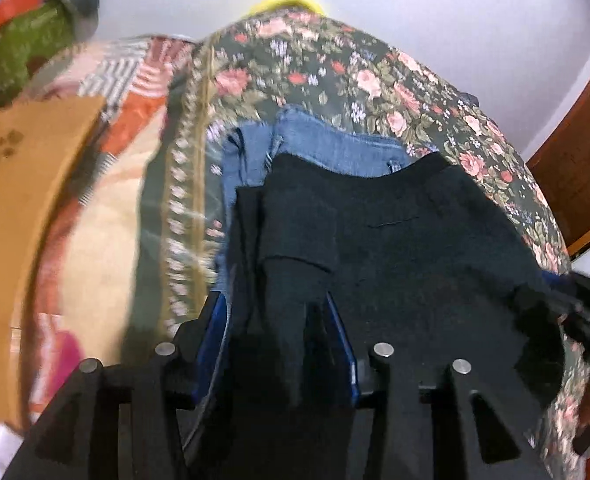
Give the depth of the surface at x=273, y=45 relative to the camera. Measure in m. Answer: Somewhere near 0.304 meters.
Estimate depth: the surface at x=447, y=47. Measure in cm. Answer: It's 94.4 centimeters away.
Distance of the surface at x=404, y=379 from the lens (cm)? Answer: 6.6 centimeters.
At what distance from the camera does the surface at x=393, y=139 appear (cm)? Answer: The camera is 28.4 centimeters from the surface at x=393, y=139.
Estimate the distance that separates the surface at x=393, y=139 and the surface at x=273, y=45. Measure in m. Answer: The distance is about 0.212 meters.
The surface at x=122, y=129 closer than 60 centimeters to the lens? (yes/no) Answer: yes
